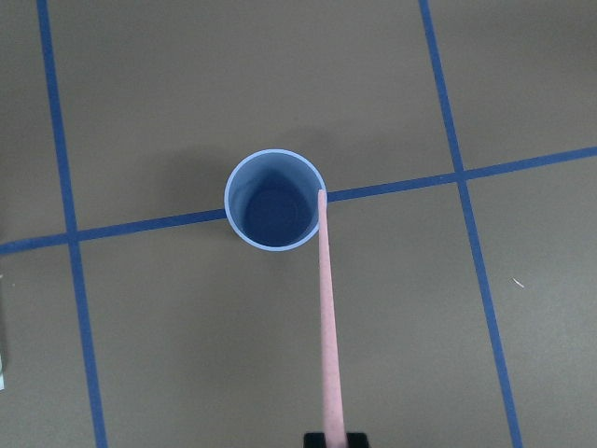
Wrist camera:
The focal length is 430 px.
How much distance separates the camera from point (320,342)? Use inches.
I'd say 16.7in.

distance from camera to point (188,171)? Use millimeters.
It's 432mm away.

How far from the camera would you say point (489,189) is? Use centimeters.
45.2cm.

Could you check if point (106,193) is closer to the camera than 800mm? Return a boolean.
true

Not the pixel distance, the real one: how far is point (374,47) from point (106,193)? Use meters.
My estimate is 0.313m.

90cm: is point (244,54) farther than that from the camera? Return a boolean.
false

